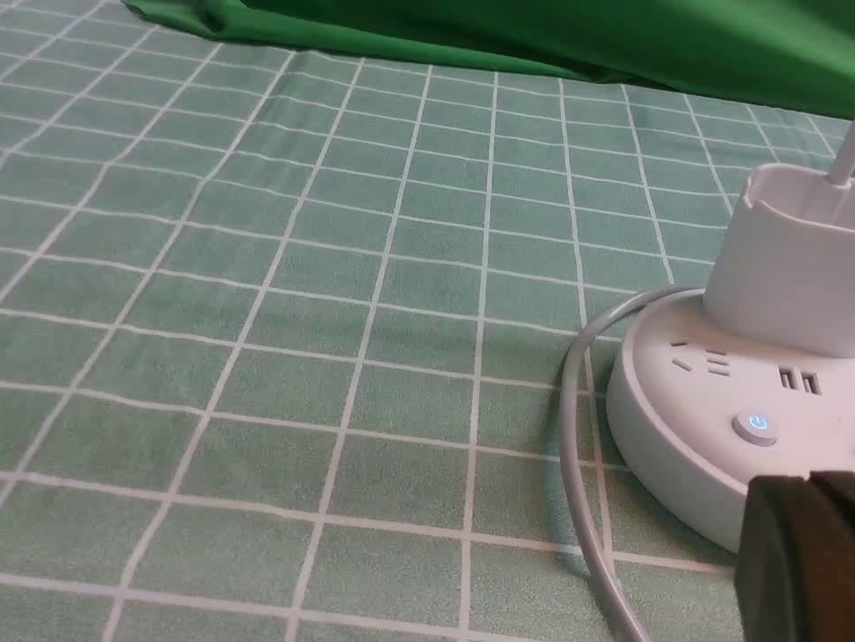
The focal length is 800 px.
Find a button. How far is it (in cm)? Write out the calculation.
Location: (755, 426)
Opposite edges: (734, 417), (777, 438)
Apparent size = √((777 - 734)² + (438 - 417)²) = 48 px
True size ≈ 1.6 cm
Distance from the camera = focal length · true size / apparent size = 800 · 1.6 / 48 = 26.7 cm
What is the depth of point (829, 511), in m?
0.104
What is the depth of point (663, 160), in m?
0.529
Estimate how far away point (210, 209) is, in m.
0.410
